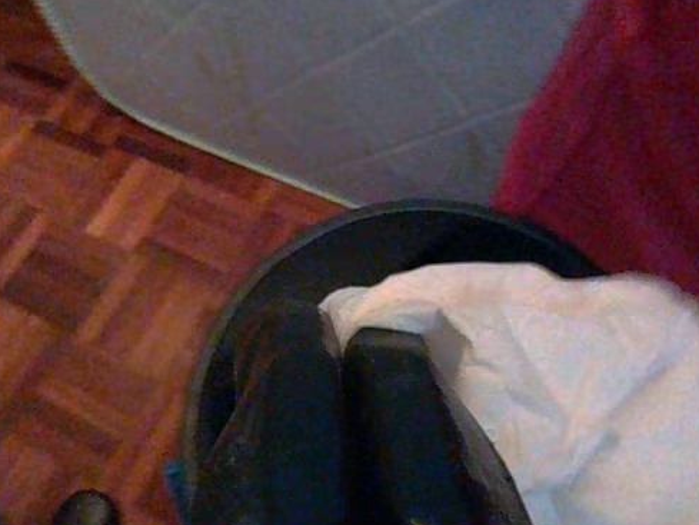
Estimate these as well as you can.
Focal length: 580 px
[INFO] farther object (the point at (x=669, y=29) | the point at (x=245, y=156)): point at (x=245, y=156)
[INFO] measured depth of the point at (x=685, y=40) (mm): 205
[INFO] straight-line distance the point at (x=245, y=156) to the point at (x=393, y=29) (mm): 317
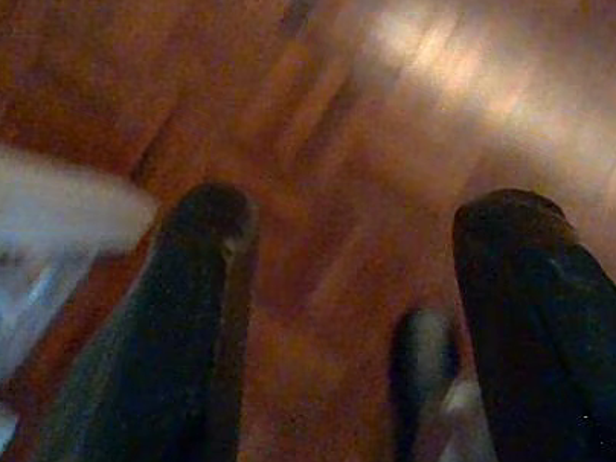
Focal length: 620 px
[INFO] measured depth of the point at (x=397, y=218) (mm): 662
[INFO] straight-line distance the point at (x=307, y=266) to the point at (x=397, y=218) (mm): 109
